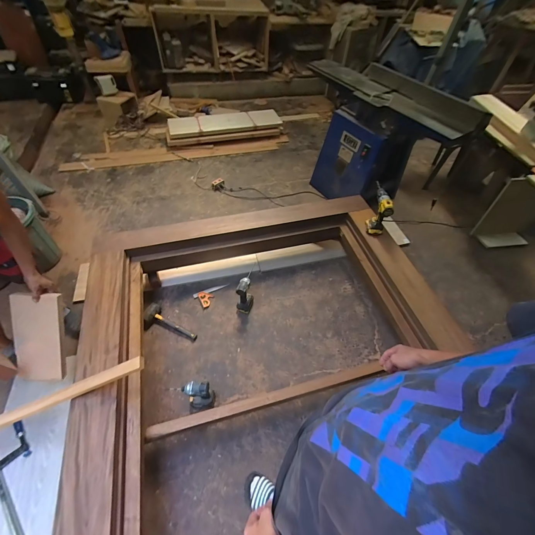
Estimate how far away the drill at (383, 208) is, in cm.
161.9
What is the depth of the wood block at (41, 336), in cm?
117.9
